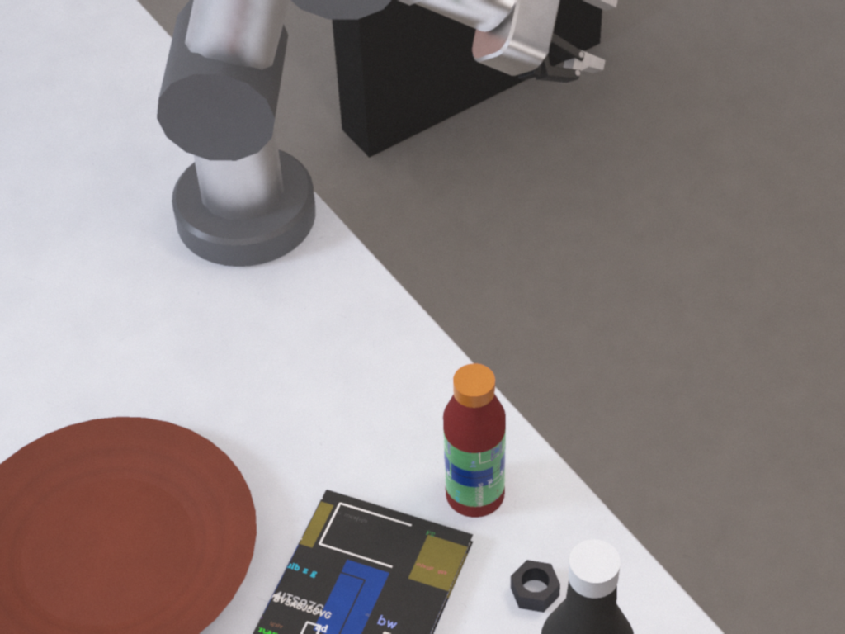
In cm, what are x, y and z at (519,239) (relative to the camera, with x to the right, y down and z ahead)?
(14.1, -11.2, 243.3)

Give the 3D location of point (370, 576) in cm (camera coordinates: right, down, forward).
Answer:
(-3.8, 19.2, 123.9)

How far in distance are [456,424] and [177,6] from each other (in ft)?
5.784

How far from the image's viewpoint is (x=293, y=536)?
4.189ft

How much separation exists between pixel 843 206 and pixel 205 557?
1472 mm

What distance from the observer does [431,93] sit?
99.99 inches

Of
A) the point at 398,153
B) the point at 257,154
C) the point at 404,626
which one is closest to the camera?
the point at 404,626

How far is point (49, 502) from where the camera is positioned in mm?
1298

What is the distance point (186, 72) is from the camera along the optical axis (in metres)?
1.310

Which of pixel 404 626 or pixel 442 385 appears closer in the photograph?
pixel 404 626

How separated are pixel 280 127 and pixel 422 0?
54.75 inches

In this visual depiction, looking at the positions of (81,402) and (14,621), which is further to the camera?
(81,402)

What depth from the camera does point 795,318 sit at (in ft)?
7.613

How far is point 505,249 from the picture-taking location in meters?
2.421

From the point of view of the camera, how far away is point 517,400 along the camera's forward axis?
88.23 inches

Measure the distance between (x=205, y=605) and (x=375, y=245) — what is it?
125.6 centimetres

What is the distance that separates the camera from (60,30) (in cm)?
167.8
